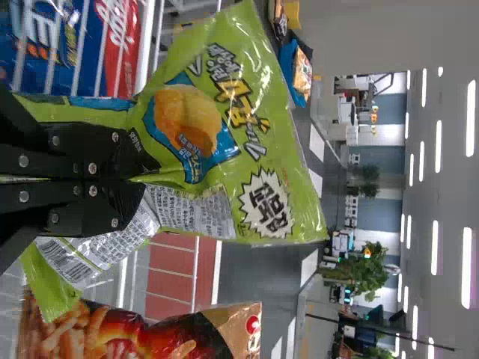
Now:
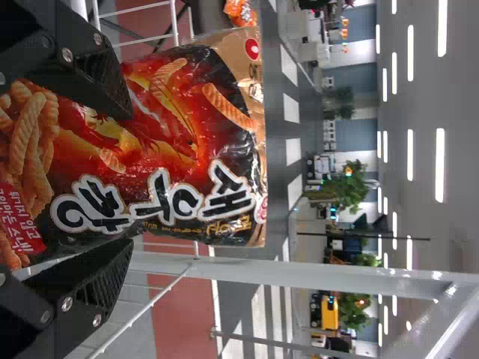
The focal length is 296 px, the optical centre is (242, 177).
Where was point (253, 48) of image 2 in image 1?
[253, 323]
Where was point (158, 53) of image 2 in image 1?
[174, 326]
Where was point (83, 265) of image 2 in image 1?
out of view
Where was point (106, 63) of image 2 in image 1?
moved
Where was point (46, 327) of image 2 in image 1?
on the gripper
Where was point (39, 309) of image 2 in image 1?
on the gripper
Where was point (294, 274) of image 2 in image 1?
out of view
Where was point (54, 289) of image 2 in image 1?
on the gripper
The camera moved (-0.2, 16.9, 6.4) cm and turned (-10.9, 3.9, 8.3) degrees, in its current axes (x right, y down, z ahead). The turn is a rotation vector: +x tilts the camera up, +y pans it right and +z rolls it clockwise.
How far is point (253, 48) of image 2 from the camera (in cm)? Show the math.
Same point in image 1: (253, 323)
Lens distortion: small
Without the rotation = (253, 323) rotated by (10.9, -3.9, -8.3) degrees = (248, 257)
Shift in y = 257 - 48 = 209 px
Pixels from centre = 257 - 177 = 80 px
Depth = (focal length × move down - pixels from centre × move ahead) / shift = (296 × 16.9 - 80 × 6.4) / 209 = (5002.4 - 512) / 209 = 4490.4 / 209 = 21.5 cm
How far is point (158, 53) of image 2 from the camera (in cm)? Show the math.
Same point in image 1: (174, 326)
Lens distortion: small
Without the rotation = (174, 326) rotated by (10.9, -3.9, -8.3) degrees = (176, 272)
Shift in y = 272 - 53 = 219 px
Pixels from centre = 272 - 177 = 95 px
Depth = (focal length × move down - pixels from centre × move ahead) / shift = (296 × 16.9 - 95 × 6.4) / 219 = (5002.4 - 608) / 219 = 4394.4 / 219 = 20.1 cm
